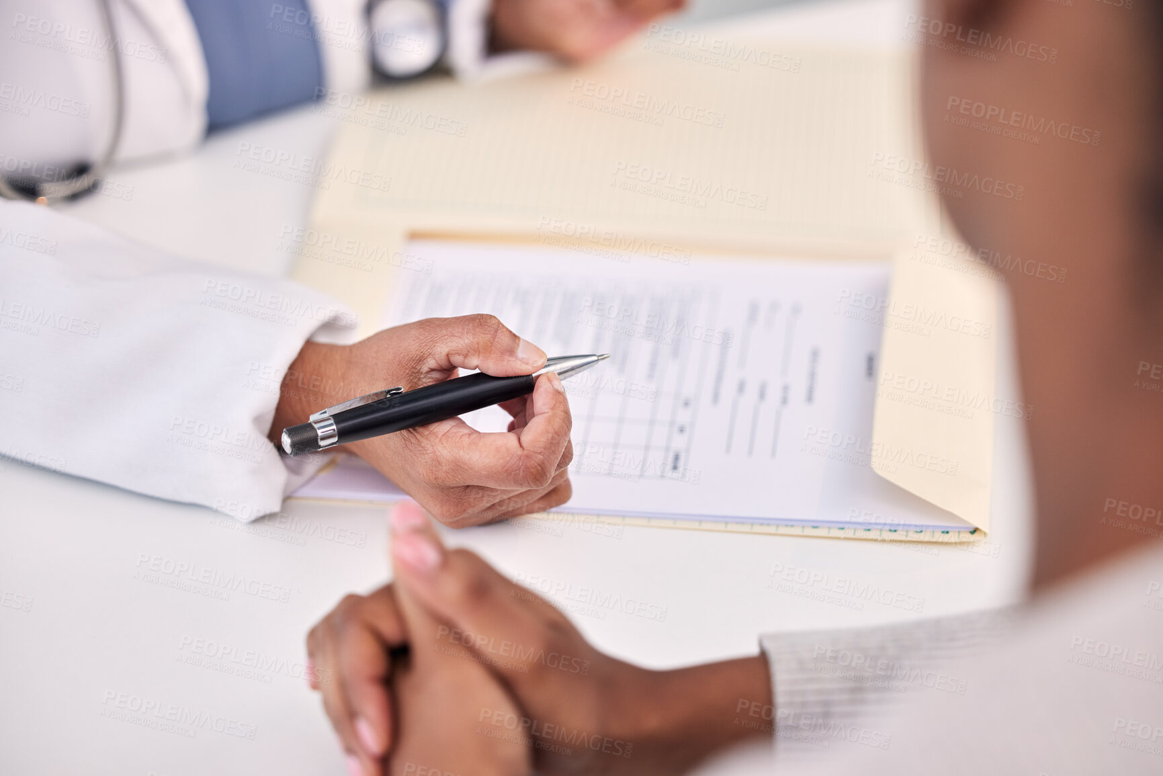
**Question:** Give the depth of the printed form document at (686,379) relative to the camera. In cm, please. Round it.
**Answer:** 57

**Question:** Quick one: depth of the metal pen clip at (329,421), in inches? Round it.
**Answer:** 19

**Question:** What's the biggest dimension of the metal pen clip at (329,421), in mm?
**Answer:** 37

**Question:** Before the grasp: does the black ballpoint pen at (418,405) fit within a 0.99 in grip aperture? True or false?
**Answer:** true

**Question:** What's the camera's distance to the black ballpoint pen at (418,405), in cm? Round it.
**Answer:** 48

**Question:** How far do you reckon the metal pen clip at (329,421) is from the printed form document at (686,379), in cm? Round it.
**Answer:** 17

